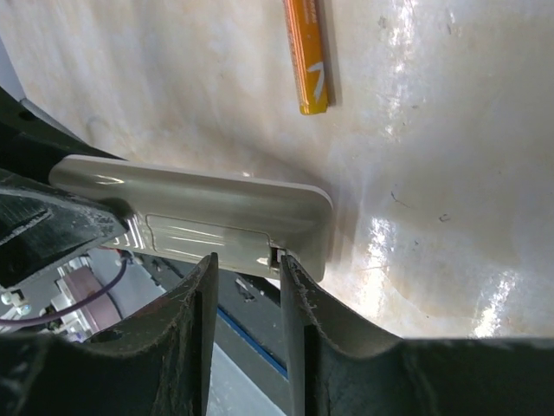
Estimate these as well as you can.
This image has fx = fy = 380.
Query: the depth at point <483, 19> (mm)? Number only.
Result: 90
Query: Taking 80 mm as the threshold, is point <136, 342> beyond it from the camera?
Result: no
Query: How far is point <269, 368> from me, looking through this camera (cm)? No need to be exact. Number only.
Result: 27
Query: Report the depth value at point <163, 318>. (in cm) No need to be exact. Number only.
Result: 8
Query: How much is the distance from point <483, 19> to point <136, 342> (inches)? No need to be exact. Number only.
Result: 4
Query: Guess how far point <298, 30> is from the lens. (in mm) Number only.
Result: 120
